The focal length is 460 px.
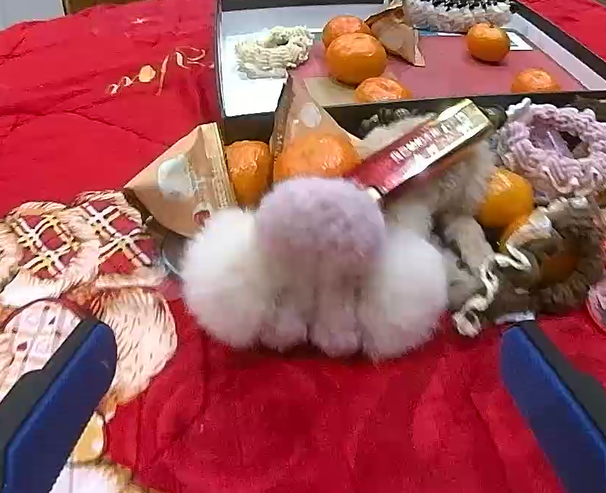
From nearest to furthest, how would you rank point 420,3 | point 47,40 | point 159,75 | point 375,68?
point 375,68
point 159,75
point 420,3
point 47,40

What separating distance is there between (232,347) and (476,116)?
0.143m

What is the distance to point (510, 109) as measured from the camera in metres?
0.228

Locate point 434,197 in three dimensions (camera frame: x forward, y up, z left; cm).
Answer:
(18.7, 2.0, -5.6)

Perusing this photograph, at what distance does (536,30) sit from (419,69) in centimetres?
16.1

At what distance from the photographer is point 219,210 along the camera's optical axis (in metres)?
0.211

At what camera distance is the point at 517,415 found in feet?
0.523

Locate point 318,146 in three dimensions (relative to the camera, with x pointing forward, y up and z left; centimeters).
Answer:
(18.6, 4.2, -0.6)

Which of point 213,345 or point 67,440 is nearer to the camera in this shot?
point 67,440

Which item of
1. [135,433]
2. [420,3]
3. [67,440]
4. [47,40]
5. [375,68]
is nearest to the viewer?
[67,440]

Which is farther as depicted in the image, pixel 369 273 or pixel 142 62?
pixel 142 62

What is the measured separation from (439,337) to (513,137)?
0.383 feet

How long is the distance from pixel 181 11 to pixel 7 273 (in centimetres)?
37.5

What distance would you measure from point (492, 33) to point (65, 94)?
364 millimetres

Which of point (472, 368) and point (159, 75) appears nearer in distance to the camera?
point (472, 368)

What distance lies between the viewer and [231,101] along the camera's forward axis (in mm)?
314

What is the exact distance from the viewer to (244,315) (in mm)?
160

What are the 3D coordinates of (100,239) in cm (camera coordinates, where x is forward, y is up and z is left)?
(22.0, 0.1, 10.5)

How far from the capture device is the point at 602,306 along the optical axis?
0.186 meters

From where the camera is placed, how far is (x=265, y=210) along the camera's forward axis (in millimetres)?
133

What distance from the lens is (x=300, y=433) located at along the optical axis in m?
0.160

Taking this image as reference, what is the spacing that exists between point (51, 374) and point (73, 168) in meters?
0.216

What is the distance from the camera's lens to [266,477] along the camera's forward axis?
148 millimetres
